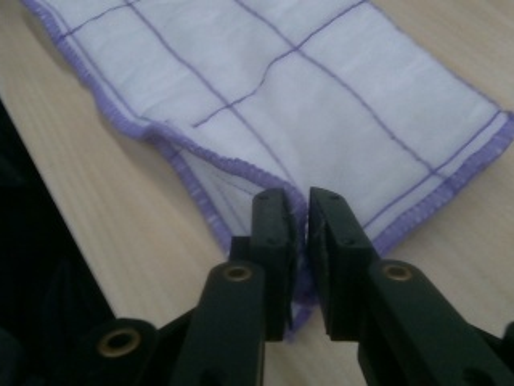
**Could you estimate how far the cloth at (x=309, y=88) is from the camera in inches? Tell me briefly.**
Depth: 6.5 inches.

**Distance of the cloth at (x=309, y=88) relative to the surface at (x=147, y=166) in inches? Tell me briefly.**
Around 3.3 inches, point to point.

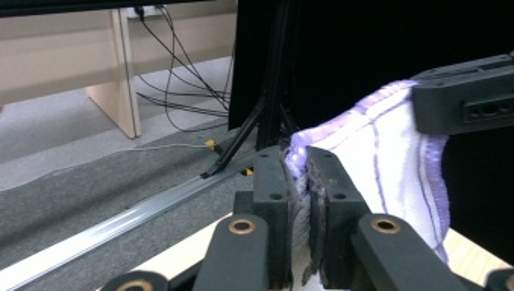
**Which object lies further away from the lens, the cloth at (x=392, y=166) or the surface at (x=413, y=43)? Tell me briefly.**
The more distant is the surface at (x=413, y=43).

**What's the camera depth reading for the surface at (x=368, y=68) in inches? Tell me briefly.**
Maybe 44.7 inches.

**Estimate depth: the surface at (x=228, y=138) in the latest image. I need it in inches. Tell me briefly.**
Roughly 67.5 inches.

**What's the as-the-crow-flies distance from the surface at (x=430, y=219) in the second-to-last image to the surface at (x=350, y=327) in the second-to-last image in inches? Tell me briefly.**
Approximately 3.1 inches.

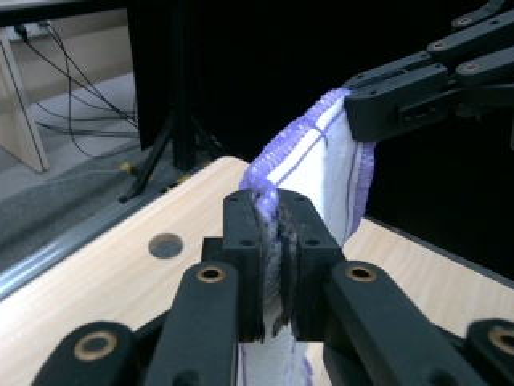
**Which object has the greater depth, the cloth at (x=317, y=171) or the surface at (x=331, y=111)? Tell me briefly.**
The surface at (x=331, y=111), I'd say.

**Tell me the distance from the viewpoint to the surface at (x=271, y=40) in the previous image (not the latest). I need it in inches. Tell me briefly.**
50.9 inches.

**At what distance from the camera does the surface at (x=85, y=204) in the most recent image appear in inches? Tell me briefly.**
Its depth is about 55.2 inches.

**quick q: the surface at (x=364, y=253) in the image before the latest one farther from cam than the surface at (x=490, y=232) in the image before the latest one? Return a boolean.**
False

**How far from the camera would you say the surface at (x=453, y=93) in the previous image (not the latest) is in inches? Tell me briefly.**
Looks like 5.1 inches.

